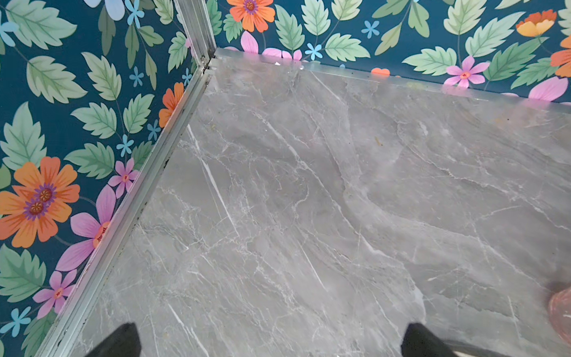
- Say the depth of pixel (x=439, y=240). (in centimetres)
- Approximately 35.4 cm.
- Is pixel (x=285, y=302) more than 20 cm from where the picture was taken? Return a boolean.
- True
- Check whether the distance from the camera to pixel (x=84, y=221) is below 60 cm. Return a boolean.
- True
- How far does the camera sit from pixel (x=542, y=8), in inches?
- Approximately 14.8 in.
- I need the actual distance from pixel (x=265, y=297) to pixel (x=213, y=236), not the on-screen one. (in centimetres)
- Approximately 10.2 cm.
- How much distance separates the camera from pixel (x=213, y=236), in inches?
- Approximately 14.3 in.
